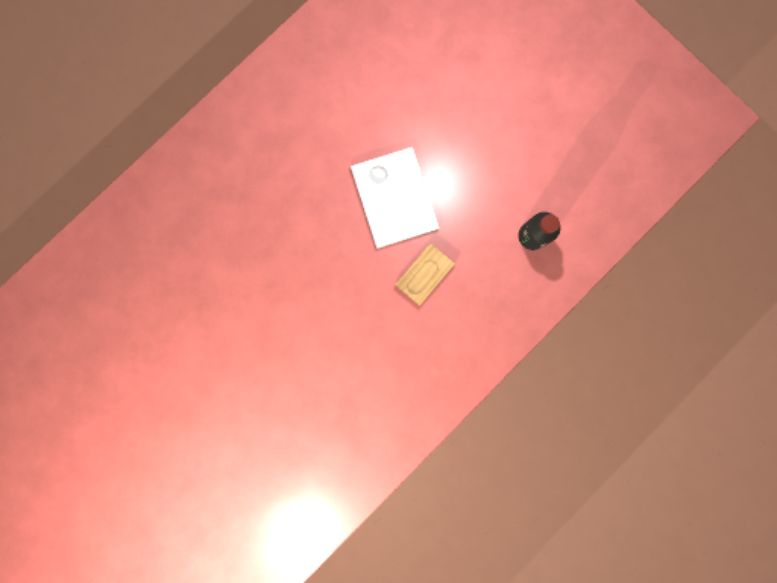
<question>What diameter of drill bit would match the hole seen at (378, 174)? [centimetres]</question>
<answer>3.2</answer>
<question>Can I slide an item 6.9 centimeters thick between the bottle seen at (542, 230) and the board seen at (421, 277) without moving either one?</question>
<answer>Yes</answer>
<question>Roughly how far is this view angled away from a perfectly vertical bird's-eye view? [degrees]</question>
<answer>5</answer>
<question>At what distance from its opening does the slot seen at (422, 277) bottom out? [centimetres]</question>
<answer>0.3</answer>
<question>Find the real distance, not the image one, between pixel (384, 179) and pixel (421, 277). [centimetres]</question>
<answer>19.4</answer>
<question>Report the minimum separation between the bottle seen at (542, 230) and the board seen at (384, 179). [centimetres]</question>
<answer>14.6</answer>
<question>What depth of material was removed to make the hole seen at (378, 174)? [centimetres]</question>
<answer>0.6</answer>
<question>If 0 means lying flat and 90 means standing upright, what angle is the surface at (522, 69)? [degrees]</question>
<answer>0</answer>
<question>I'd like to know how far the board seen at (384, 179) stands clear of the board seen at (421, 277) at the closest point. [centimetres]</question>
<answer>2.1</answer>
